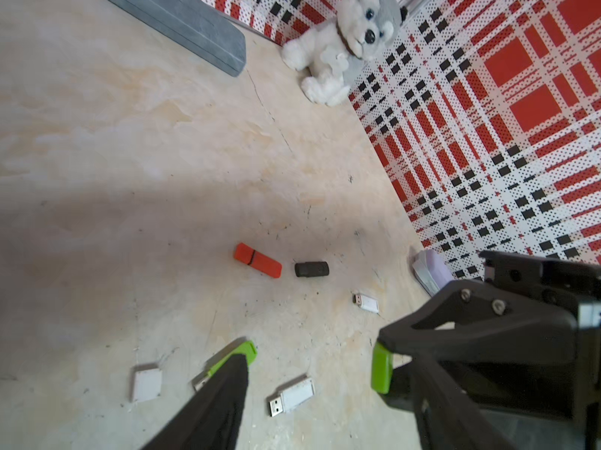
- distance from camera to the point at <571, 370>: 4 inches
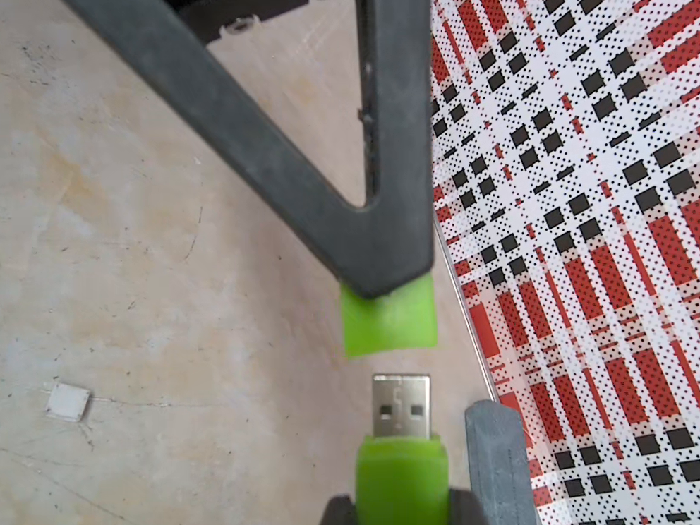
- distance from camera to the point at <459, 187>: 26 inches
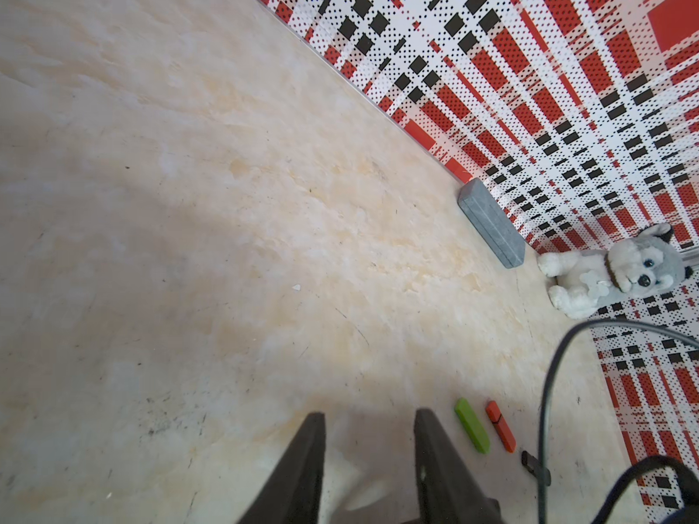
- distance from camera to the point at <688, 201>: 22 inches
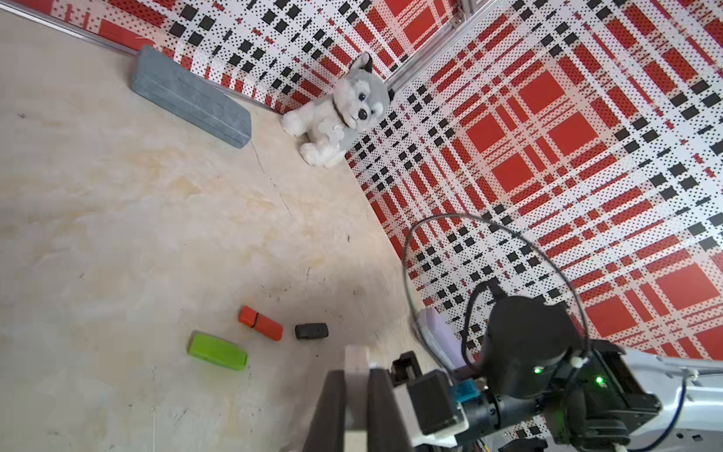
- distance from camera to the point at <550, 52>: 27 inches
